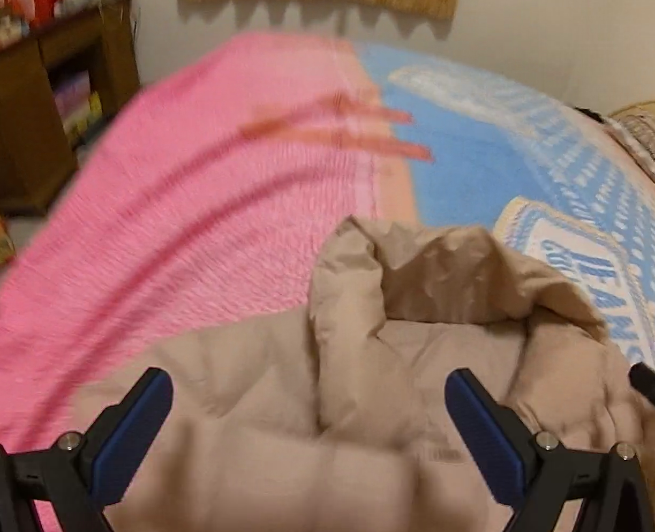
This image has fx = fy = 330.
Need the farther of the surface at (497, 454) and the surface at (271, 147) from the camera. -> The surface at (271, 147)
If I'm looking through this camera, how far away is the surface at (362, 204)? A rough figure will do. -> 0.30 m
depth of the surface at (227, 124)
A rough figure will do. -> 0.37 m
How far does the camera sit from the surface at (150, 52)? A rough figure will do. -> 1.42 m
